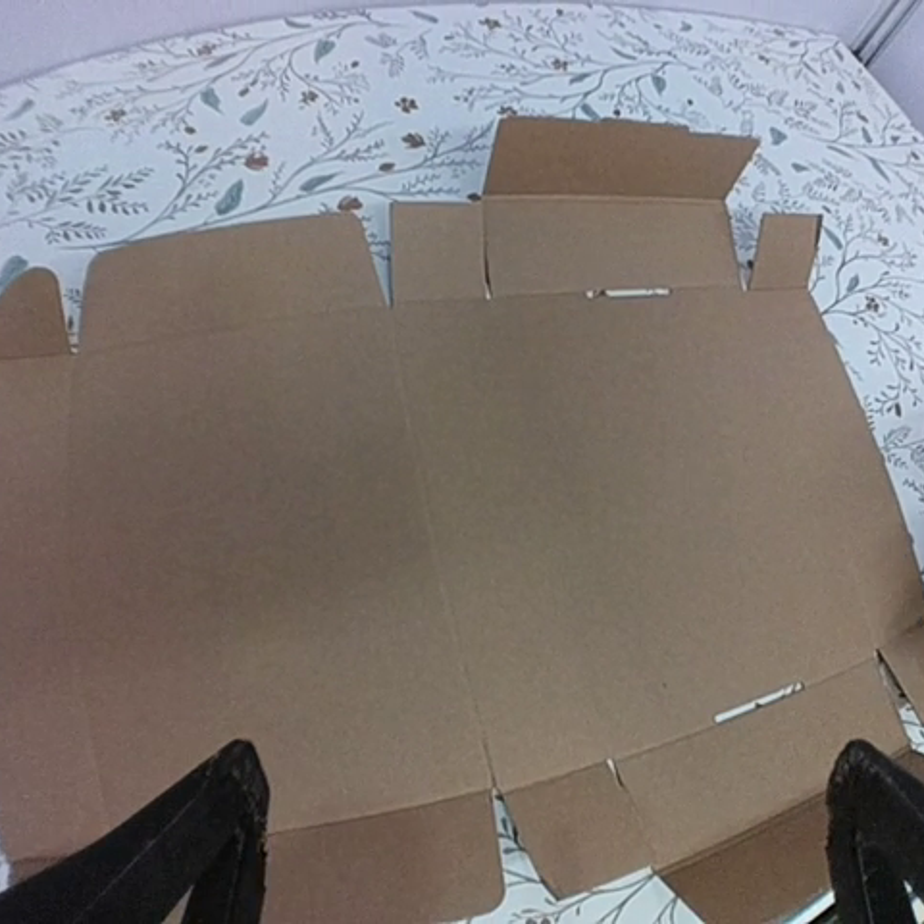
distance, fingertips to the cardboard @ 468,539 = 23 cm
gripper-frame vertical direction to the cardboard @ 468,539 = down
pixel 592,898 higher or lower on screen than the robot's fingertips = lower
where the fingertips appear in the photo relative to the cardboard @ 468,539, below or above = below
